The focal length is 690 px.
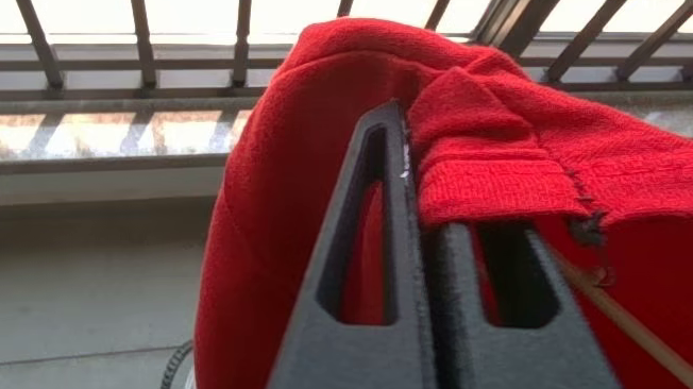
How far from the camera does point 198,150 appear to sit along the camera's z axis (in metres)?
1.075

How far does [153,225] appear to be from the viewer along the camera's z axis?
1300mm

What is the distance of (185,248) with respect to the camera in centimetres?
129.7

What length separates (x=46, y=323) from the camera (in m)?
1.213

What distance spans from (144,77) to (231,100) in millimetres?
137

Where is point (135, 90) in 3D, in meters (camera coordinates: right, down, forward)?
(-0.319, -0.156, 1.032)

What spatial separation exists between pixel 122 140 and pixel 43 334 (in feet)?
1.304

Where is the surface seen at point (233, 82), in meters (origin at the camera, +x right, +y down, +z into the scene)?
(-0.176, -0.174, 1.061)

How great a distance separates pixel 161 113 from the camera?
108.4 cm

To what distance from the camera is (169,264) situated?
1.282 meters

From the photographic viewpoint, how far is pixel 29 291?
48.21 inches

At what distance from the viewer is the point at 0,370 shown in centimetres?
117.7

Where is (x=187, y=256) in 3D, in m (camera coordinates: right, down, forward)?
(-0.296, 0.114, 1.290)

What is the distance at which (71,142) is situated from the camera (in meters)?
1.038
